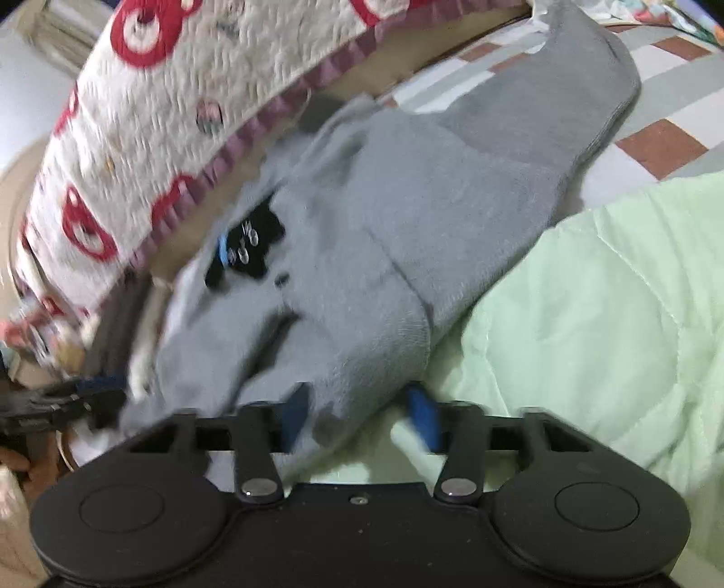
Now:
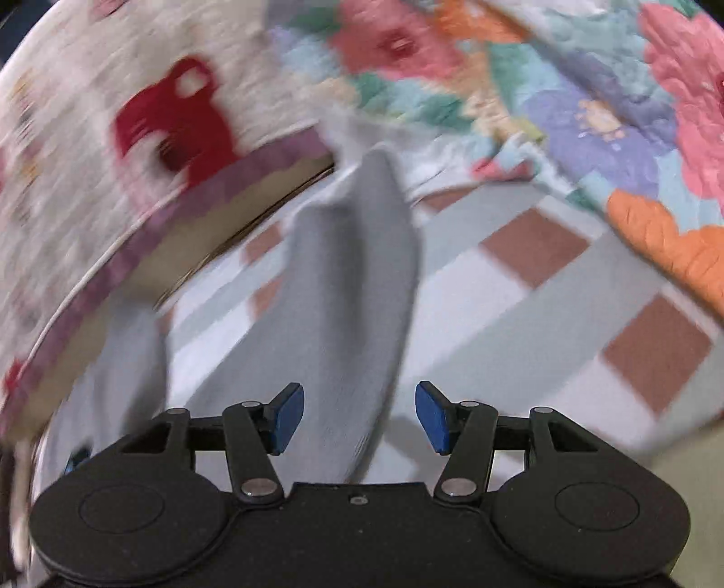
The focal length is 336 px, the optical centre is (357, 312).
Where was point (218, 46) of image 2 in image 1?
out of view
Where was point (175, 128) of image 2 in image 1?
out of view
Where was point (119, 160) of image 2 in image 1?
out of view
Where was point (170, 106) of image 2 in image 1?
out of view
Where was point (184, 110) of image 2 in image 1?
out of view
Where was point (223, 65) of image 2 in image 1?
out of view
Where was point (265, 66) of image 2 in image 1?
out of view
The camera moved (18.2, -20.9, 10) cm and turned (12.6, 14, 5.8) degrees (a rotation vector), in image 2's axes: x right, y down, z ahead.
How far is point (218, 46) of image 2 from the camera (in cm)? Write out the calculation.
Same point in image 1: out of view, so can't triangulate
Depth ~ 32.9 cm
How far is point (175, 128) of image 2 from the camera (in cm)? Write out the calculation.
Same point in image 1: out of view, so can't triangulate
Depth ~ 38.2 cm
